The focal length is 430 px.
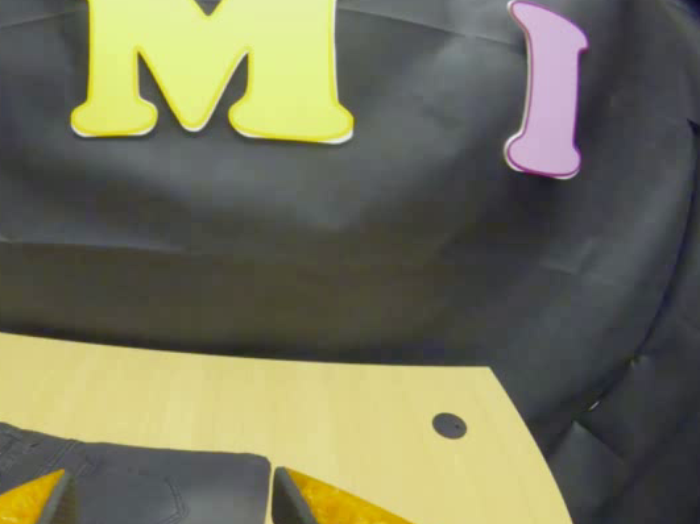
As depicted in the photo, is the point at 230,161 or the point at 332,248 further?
the point at 332,248

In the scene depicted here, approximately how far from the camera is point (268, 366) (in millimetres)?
620

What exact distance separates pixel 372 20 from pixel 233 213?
359mm

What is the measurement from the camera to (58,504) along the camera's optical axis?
0.085 m

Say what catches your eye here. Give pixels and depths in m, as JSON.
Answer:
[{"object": "table", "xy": [355, 441], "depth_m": 0.504}, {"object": "jeans", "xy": [128, 504], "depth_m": 0.308}]

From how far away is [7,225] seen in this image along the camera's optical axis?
18.08 inches

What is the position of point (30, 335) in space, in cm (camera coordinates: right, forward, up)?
(-51.4, 53.9, -13.2)

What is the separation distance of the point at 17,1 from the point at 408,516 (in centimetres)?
91.0

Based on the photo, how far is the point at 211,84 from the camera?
0.471m

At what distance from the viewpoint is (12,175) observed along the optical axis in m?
0.441

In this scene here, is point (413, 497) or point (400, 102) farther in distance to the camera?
point (400, 102)

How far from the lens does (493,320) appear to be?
71.6 cm

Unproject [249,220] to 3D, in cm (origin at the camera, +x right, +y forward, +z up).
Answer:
(-12.7, 53.4, 6.1)

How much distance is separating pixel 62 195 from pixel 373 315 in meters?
0.496

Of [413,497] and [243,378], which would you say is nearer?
[413,497]

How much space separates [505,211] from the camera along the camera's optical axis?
0.617 metres

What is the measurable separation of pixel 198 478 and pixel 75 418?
0.196 m

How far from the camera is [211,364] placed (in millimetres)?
593
